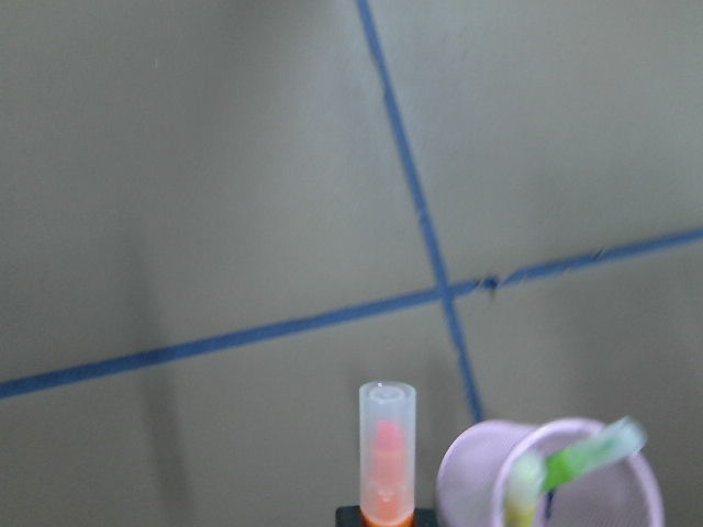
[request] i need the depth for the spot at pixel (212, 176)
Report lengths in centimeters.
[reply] 37.0 cm
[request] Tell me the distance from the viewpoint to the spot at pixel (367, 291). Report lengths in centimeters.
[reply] 36.5 cm
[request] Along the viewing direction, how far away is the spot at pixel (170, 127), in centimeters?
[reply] 37.4 cm
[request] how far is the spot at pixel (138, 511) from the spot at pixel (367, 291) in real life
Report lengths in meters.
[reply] 0.200 m
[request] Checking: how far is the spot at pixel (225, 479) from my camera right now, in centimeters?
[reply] 32.2 cm
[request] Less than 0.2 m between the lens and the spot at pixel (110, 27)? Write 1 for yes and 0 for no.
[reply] 0
